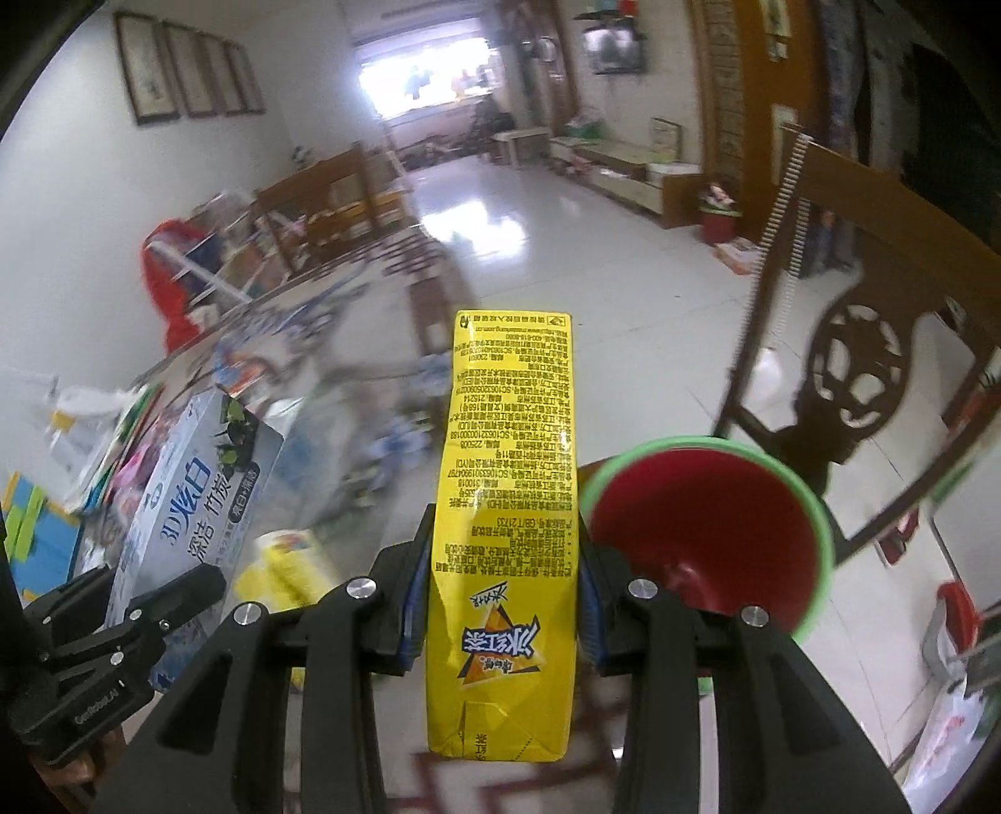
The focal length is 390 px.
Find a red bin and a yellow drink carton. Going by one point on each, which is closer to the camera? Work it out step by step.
Red bin: at (707, 526), depth ≈ 40.6 cm
Yellow drink carton: at (507, 533), depth ≈ 9.1 cm
Compare the depths: 9.1 < 40.6
Closer: yellow drink carton
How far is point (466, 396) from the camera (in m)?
0.104
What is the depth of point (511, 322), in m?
0.116
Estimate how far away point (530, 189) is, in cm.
306.7
